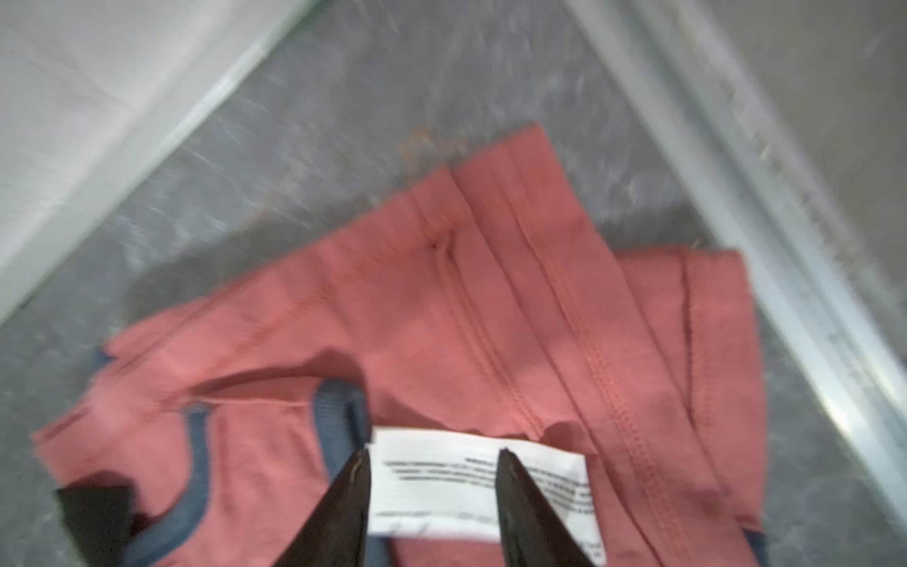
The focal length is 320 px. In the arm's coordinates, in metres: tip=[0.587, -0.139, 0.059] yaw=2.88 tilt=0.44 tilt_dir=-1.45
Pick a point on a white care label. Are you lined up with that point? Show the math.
White care label: pixel (432, 486)
Where the gripper would land: (458, 408)
Error right in the image ≈ -0.009 m
Error up in the image ≈ -0.030 m
Image right, in the arm's axes = (cos(yaw), sin(yaw)) = (cos(2.88), sin(2.88)) = (-0.966, 0.259)
Image up, in the arm's axes = (-sin(yaw), cos(yaw)) = (-0.259, -0.966)
Move = error right × image right + error up × image up = -0.009 × (-0.966, 0.259) + (-0.030) × (-0.259, -0.966) = (0.016, 0.027) m
New position = tip + move = (0.587, -0.139) + (0.016, 0.027) = (0.603, -0.112) m
Distance to move = √(0.016² + 0.027²) = 0.031 m
Lined up (within 0.02 m)? 0.031 ≥ 0.02, so no
